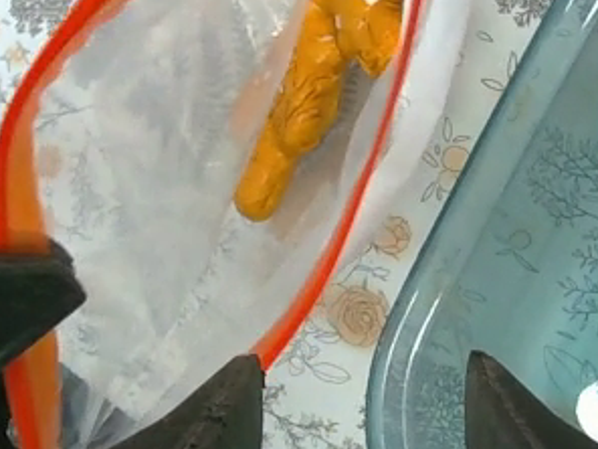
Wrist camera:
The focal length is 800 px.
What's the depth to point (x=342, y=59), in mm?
~306 millimeters
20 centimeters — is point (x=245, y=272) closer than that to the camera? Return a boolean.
false
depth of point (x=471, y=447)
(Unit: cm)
~13.2 centimeters
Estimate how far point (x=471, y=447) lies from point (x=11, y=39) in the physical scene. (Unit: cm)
~42.8 centimeters
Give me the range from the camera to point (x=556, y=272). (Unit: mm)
~306 millimeters
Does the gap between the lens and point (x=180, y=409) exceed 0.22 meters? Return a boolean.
false
